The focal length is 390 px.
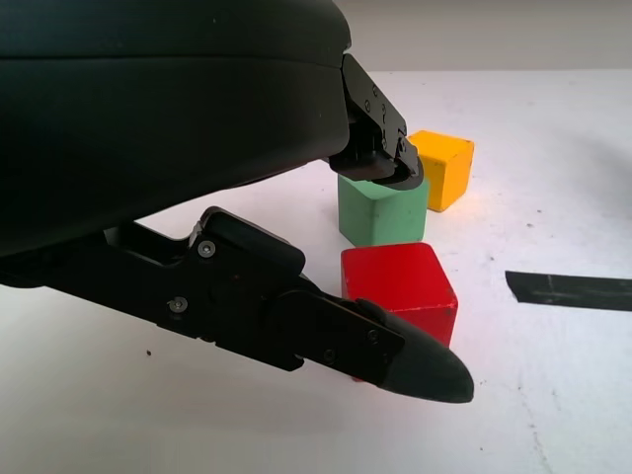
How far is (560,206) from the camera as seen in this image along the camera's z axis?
1.014 ft

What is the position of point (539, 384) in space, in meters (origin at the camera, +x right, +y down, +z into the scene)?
(0.110, 0.074, 0.188)

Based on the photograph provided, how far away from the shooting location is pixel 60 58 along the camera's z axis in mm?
47

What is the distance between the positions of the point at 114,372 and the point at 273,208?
0.174 metres

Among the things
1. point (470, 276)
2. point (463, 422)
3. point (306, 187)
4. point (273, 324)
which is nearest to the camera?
point (273, 324)

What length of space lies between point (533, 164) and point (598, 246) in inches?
4.85

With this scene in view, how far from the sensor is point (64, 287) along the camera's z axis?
73 millimetres

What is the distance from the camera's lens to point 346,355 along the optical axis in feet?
0.331

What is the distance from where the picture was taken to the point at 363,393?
0.189 metres

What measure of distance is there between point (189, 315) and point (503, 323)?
0.192 m

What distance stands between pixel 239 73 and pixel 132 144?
2.0 centimetres

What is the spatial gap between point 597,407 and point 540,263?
0.329ft

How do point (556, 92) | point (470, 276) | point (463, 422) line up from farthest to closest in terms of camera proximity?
point (556, 92)
point (470, 276)
point (463, 422)

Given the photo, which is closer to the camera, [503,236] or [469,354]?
[469,354]

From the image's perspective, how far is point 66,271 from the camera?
0.073m

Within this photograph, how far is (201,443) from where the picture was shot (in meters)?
0.174

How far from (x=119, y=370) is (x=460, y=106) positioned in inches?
18.74

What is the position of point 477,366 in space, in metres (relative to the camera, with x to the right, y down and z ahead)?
(0.083, 0.068, 0.197)

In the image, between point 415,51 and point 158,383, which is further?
point 415,51

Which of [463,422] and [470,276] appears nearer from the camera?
[463,422]

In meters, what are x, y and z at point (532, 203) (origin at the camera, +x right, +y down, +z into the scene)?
(0.178, -0.024, 0.314)

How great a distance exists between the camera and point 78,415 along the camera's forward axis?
7.40 inches

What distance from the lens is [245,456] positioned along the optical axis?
168 millimetres
